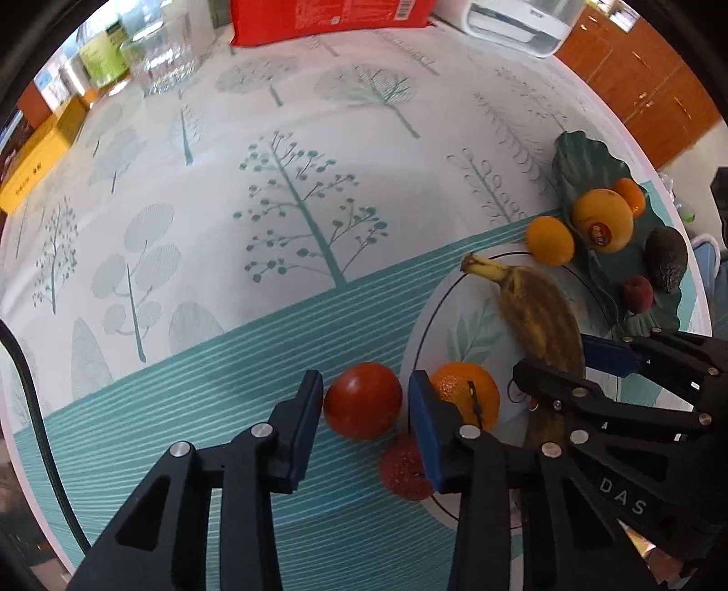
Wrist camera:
Is the breadth of the red tomato near (362, 403) smaller than 5 cm? Answer yes or no.
Yes
What's the distance from my viewpoint to the banana?
12.5 cm
I need the actual distance from the red tomato near (362, 403) to the banana near (534, 308), not the on-screen one.
9.8 cm
